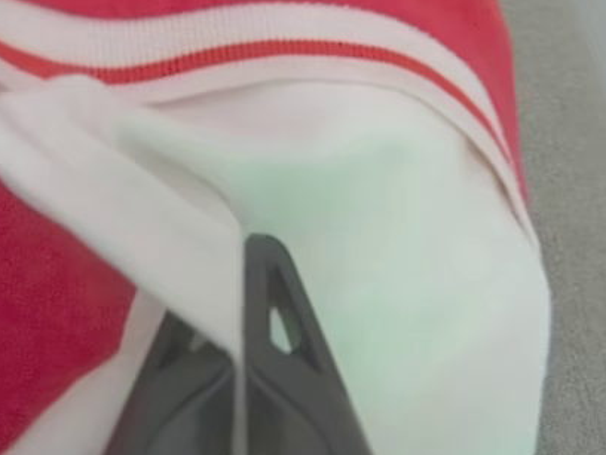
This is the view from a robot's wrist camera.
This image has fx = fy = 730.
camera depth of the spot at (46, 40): 10.4 cm
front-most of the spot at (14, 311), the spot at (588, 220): the spot at (14, 311)
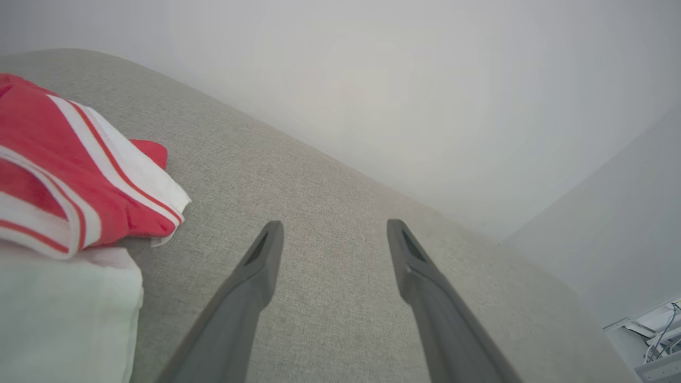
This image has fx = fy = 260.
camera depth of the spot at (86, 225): 11.9 cm
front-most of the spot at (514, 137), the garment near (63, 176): the garment near (63, 176)
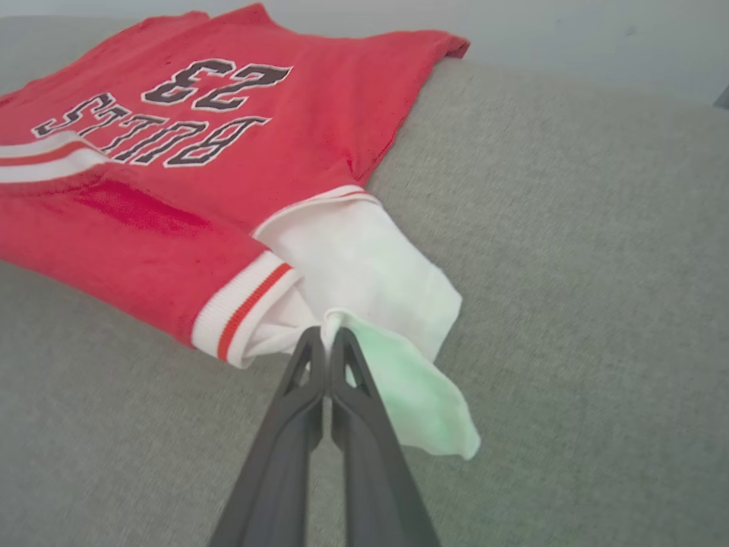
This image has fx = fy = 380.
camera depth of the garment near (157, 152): 22.5 cm
